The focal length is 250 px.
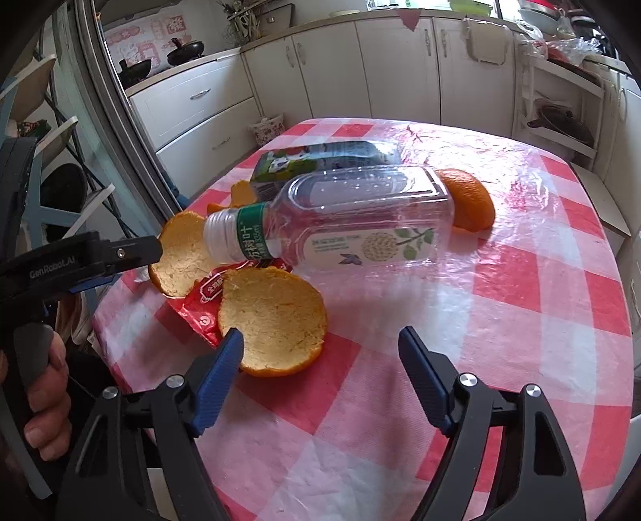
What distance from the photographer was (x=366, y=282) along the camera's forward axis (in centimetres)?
15.8

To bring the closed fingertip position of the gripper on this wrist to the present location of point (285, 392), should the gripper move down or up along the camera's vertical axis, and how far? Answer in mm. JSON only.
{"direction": "down", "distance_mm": 30}

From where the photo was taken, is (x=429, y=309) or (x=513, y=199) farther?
(x=513, y=199)

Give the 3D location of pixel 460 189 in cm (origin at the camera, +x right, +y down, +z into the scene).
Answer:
(10.8, -6.1, 16.1)

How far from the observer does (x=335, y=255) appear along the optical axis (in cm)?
14.5

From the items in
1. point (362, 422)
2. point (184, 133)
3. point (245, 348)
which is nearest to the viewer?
point (362, 422)

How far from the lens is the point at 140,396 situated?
0.206ft

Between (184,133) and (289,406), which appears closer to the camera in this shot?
(289,406)

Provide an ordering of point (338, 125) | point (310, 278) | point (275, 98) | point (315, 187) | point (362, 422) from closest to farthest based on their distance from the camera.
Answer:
point (362, 422), point (315, 187), point (310, 278), point (338, 125), point (275, 98)

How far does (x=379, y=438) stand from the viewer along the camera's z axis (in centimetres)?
9.4

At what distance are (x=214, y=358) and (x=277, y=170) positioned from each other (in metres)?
0.147

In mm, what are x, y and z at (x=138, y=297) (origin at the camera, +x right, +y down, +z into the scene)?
(-177, 29, 190)

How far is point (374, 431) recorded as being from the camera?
98mm

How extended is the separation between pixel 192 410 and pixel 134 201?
60.6 centimetres

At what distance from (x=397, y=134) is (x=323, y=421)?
355 millimetres

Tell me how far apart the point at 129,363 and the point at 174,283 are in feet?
0.283

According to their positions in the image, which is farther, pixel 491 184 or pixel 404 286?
pixel 491 184

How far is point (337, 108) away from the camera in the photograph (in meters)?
1.147

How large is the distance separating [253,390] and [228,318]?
0.044 metres

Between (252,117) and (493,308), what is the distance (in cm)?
161.9

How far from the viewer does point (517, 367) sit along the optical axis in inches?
3.75

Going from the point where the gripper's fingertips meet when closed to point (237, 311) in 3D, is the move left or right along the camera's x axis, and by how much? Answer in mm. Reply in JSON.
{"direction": "left", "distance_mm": 49}

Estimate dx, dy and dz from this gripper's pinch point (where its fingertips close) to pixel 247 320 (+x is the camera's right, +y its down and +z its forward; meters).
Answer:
(-0.042, -0.007, 0.004)

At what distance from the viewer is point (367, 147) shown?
0.564 feet

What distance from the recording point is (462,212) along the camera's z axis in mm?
163

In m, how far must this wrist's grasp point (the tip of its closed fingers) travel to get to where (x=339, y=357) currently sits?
0.015

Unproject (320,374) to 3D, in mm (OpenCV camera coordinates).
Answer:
(0, 57, 123)
